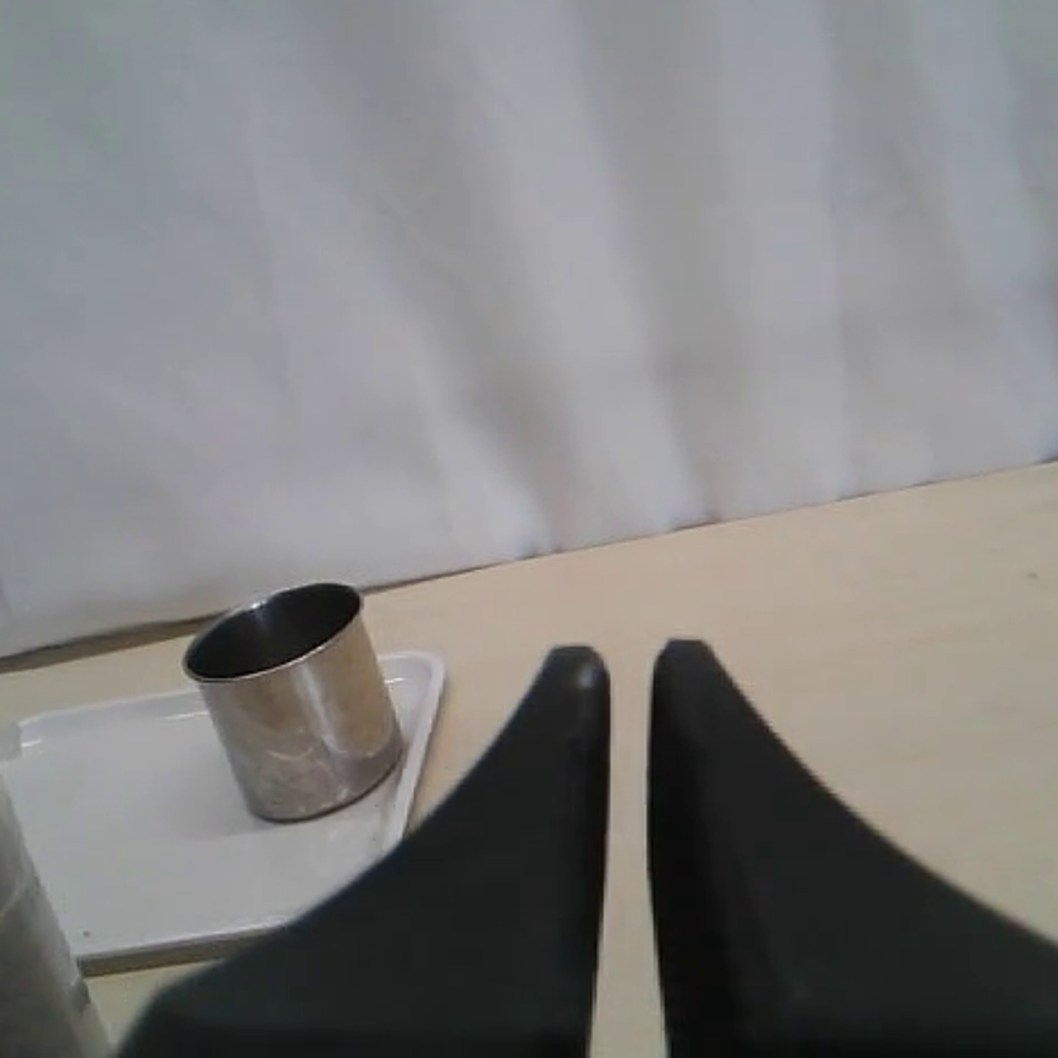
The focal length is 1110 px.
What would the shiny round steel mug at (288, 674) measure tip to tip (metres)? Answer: ~0.109 metres.
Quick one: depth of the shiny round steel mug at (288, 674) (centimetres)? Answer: ~49.1 centimetres.
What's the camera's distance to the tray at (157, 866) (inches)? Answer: ~19.8 inches.
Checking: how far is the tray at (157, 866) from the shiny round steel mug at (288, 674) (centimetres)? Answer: ~10.7 centimetres.
